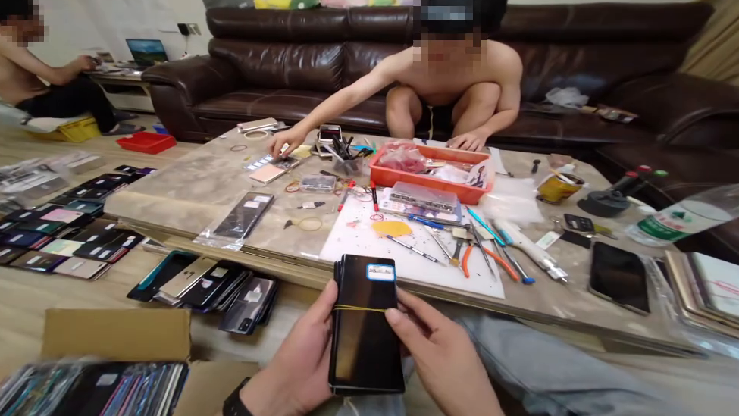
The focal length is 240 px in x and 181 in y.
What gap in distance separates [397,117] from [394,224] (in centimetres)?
62.9

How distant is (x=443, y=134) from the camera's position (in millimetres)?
1130

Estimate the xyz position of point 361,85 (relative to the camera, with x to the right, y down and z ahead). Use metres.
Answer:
(-0.029, -0.519, 0.709)

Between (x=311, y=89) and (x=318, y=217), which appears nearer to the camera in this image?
(x=318, y=217)

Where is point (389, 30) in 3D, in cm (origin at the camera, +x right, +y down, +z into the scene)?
(10.3, -122.8, 113.7)

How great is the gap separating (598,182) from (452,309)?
2.333ft

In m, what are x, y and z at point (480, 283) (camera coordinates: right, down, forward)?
(0.190, 0.173, 0.468)

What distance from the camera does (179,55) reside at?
4.827 feet

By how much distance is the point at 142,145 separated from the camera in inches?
49.63

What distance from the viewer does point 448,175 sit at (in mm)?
686

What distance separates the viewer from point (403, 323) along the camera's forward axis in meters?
0.278

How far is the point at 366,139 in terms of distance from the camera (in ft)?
2.853

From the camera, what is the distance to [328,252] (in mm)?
472

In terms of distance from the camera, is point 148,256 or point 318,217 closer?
point 318,217

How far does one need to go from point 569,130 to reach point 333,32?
1.370 m

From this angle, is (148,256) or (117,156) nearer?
(148,256)

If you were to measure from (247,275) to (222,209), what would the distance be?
0.325 meters

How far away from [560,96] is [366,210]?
5.030ft

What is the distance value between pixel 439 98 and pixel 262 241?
958mm

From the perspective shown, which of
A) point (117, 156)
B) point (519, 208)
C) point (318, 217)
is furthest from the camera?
point (117, 156)

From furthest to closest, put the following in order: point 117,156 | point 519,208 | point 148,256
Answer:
point 117,156, point 148,256, point 519,208

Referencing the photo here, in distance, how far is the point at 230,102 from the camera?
1.223 meters

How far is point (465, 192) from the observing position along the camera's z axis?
0.603 m
